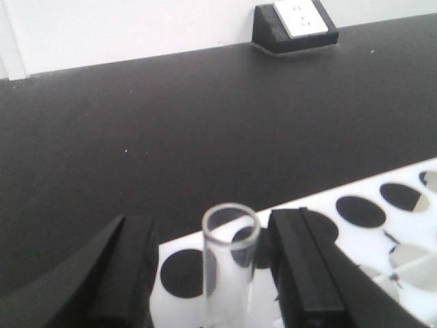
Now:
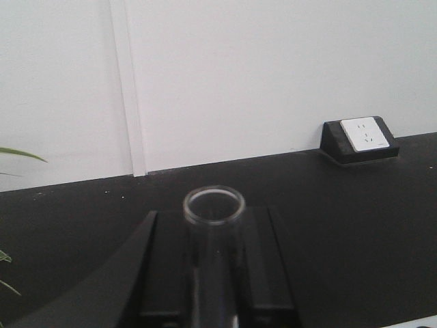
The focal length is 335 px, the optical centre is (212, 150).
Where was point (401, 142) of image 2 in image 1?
[340, 31]
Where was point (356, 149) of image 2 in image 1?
[292, 35]
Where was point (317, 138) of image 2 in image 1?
[249, 27]
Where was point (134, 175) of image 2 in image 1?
[10, 78]
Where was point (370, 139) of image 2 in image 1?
[307, 23]
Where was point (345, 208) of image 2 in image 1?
[280, 95]
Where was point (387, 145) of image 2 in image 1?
[326, 29]
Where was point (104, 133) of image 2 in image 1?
out of view
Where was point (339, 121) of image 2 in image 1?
[272, 3]
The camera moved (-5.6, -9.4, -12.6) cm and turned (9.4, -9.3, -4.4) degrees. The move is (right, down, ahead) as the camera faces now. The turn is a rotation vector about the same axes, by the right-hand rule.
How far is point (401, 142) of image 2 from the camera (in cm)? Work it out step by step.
In image 1: (340, 31)
Lens distortion: small
Without the rotation = (340, 31) rotated by (-9.4, 9.3, 4.4) degrees = (407, 96)
Parallax in y = 96 - 142 = -46 px
Pixels from centre = 96 - 150 = -54 px
Depth = (focal length * move down - pixels from centre * move ahead) / parallax = (335 * (-9.4) - (-54) * (-12.6)) / (-46) = (-3149 - 680.4) / (-46) = -3829.4 / (-46) = 83.2 cm
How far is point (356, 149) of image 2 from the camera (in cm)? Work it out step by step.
In image 1: (292, 35)
Lens distortion: small
Without the rotation = (292, 35) rotated by (-9.4, 9.3, 4.4) degrees = (355, 98)
Parallax in y = 98 - 149 = -51 px
Pixels from centre = 98 - 150 = -52 px
Depth = (focal length * move down - pixels from centre * move ahead) / parallax = (335 * (-9.4) - (-52) * (-12.6)) / (-51) = (-3149 - 655.2) / (-51) = -3804.2 / (-51) = 74.6 cm
